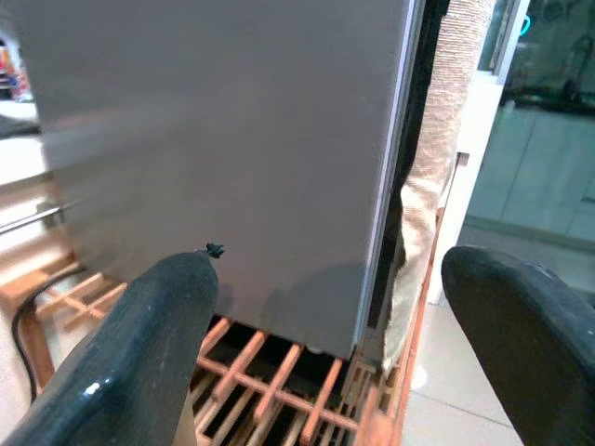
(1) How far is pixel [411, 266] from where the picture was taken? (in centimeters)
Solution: about 33.4 cm
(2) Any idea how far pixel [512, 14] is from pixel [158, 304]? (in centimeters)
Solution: about 127.5 cm
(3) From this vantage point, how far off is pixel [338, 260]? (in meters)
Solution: about 0.322 m
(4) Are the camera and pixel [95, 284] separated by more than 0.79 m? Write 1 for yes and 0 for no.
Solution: 0
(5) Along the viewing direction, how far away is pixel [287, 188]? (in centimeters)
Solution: about 31.5 cm
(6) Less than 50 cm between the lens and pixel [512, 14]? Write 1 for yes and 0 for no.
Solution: 0
